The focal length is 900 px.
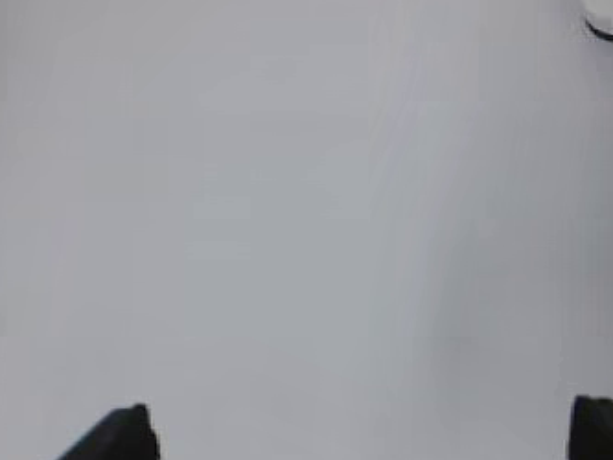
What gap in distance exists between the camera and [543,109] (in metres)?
0.331

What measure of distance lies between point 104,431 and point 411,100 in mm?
260

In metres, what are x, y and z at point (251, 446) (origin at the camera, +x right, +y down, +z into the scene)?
(-0.020, 0.078, 0.324)

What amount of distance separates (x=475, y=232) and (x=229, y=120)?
0.365ft

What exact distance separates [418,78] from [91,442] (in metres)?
0.268

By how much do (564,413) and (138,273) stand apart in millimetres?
170

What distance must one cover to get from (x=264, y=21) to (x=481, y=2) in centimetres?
8.9

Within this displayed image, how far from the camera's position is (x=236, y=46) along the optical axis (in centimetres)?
37.7

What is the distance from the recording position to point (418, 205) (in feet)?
1.095

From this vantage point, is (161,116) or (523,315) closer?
(523,315)

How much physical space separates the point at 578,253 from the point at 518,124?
0.179ft

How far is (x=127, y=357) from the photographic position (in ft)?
1.143

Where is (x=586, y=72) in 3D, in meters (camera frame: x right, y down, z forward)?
(0.103, -0.058, 0.330)

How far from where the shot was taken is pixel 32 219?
380mm

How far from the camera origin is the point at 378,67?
35.6cm

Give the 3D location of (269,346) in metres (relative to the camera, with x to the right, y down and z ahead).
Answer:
(-0.014, 0.043, 0.334)

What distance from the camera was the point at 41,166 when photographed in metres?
0.386

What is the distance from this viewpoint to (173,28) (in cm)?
38.8

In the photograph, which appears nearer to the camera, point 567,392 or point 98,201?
point 567,392

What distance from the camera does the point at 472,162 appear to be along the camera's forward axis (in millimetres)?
333

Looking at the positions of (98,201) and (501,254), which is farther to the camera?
(98,201)
